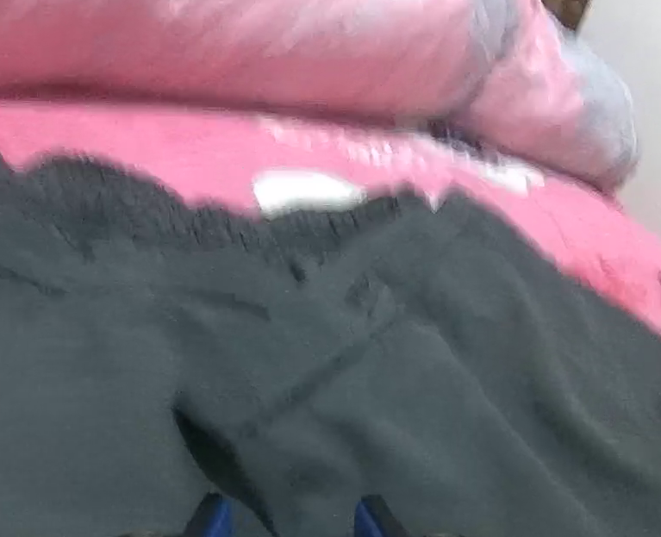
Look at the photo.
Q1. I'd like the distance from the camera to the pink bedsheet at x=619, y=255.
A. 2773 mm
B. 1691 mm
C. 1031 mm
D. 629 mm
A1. D

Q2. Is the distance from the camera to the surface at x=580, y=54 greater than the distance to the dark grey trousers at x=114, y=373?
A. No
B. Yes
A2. B

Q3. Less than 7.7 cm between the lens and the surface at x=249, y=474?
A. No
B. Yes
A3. A

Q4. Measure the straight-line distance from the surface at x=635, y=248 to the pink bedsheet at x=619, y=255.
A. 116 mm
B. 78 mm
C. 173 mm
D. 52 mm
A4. B

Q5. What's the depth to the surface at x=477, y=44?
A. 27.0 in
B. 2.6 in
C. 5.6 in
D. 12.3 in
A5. A

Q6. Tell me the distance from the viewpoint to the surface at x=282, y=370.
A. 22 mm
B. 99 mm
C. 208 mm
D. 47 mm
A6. C

